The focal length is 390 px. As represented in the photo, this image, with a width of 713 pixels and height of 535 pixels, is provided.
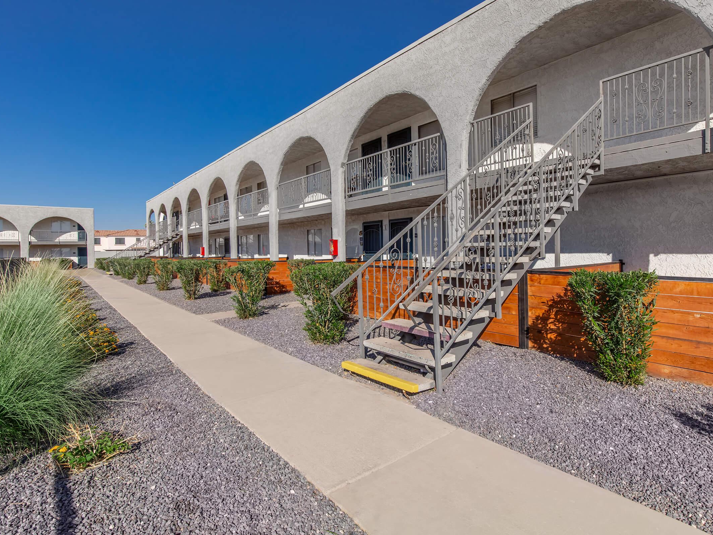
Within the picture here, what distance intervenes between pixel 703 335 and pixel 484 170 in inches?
201

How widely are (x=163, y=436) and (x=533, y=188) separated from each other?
6208 mm

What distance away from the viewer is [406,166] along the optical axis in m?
12.1

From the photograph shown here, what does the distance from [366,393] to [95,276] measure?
3158 cm

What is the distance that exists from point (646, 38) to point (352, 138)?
7.51 metres

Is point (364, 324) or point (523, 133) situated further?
point (523, 133)

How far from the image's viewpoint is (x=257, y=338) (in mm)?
7555

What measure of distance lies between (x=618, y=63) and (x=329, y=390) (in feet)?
29.0

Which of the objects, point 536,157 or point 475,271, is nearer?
point 475,271

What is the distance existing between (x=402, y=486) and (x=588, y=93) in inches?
367

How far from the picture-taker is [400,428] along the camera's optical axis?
3.61 metres

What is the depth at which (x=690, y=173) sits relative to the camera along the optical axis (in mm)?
7252

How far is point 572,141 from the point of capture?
6565 millimetres

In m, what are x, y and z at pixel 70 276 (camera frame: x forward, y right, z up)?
(11.09, -7.96, -0.25)

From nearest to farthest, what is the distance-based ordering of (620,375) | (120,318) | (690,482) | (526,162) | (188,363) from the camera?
(690,482) < (620,375) < (188,363) < (526,162) < (120,318)

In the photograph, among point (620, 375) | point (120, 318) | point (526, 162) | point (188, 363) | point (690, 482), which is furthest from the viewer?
point (120, 318)

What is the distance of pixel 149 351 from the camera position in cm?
676

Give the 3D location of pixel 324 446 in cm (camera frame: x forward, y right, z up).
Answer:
(332, -27, -152)

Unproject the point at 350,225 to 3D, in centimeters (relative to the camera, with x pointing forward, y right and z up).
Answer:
(1597, -23, 174)

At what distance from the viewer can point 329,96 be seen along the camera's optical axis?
12961 mm

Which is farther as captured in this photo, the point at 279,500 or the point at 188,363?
the point at 188,363

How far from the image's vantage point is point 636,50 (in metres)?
7.73

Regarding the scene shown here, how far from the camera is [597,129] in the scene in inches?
274
